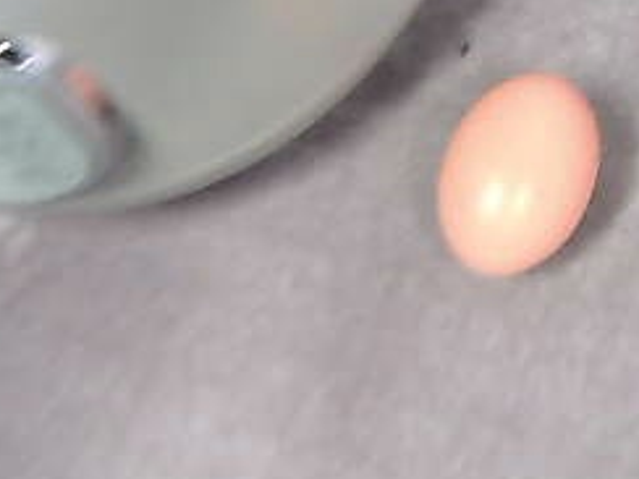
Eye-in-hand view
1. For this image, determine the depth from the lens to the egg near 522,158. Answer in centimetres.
32.2 centimetres
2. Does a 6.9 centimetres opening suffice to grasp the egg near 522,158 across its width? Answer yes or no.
yes
